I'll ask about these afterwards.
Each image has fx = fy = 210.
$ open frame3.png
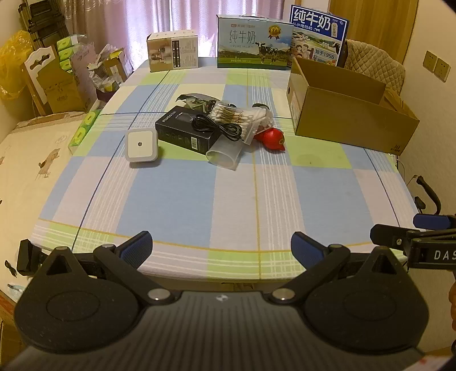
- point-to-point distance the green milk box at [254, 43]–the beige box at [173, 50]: 29.0 cm.
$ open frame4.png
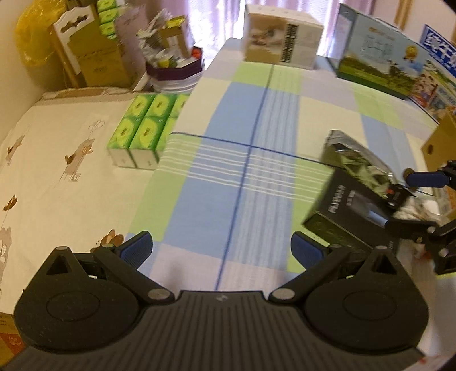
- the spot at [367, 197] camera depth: 22.1 cm.
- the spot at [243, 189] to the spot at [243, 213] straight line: 3.4 cm.
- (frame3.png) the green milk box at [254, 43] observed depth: 63.9 cm.
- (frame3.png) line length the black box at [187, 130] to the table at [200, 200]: 14.0 cm.
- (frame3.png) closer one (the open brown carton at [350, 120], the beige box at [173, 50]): The open brown carton.
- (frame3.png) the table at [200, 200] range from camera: 34.3 cm.
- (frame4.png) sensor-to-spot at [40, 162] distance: 64.7 cm.
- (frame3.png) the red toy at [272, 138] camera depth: 40.0 cm.
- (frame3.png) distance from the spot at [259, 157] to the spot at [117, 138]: 31.9 cm.
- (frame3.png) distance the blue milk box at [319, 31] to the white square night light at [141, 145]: 73.9 cm.
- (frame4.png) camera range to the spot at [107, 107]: 80.3 cm.
